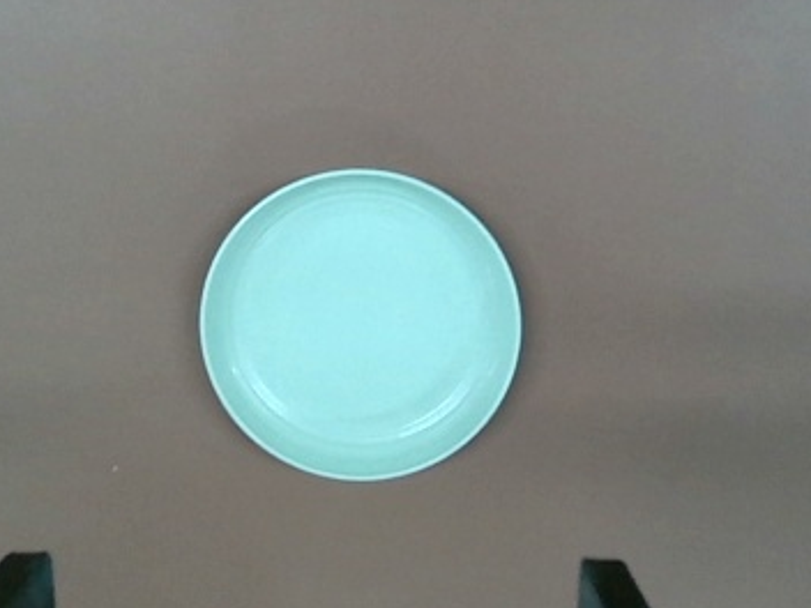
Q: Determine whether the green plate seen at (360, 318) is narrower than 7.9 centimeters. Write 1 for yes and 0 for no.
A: 0
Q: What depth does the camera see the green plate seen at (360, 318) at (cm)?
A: About 56.9 centimeters.
